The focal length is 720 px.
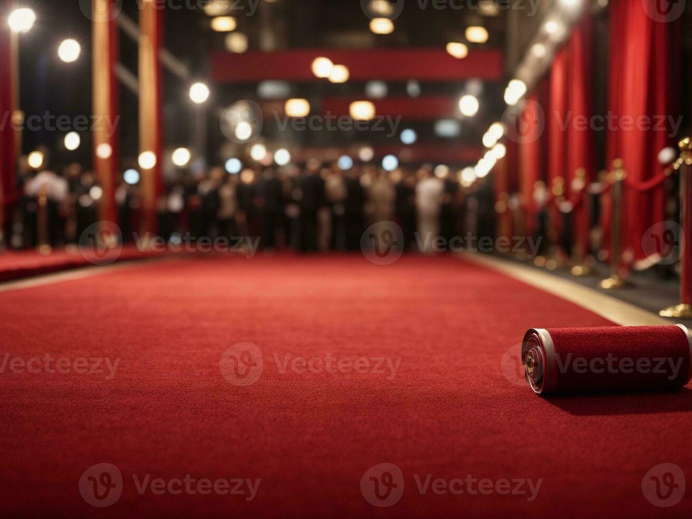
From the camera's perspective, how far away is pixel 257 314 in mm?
4084

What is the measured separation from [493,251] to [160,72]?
7.24 metres

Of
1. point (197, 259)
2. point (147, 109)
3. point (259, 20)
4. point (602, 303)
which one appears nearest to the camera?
point (602, 303)

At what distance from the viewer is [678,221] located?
5886 millimetres

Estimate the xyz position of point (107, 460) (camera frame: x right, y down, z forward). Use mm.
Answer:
(-507, 426, 1530)

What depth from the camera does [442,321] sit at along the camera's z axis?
12.4 ft

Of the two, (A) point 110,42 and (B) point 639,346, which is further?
(A) point 110,42

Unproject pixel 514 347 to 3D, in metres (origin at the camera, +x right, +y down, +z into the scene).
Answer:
(0.69, 0.36, 2.93)

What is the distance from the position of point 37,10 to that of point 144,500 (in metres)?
11.2

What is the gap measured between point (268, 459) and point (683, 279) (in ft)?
9.74

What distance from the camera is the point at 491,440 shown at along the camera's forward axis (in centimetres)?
166

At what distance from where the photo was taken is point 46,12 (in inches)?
431

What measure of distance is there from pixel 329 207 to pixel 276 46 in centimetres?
916

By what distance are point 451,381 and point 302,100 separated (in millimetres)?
17863

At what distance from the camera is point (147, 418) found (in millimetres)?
1864

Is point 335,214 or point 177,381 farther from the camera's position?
point 335,214

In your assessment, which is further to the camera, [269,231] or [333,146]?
[333,146]

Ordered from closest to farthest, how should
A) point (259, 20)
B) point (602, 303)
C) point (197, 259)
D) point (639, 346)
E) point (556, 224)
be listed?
point (639, 346), point (602, 303), point (556, 224), point (197, 259), point (259, 20)

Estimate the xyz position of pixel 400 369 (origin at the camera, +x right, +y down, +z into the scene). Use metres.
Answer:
(0.19, 0.38, 2.52)

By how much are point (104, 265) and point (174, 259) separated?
227 centimetres

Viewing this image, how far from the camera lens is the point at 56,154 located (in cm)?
1163

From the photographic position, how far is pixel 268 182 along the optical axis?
11.6 metres

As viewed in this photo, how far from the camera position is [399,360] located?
2.69 meters
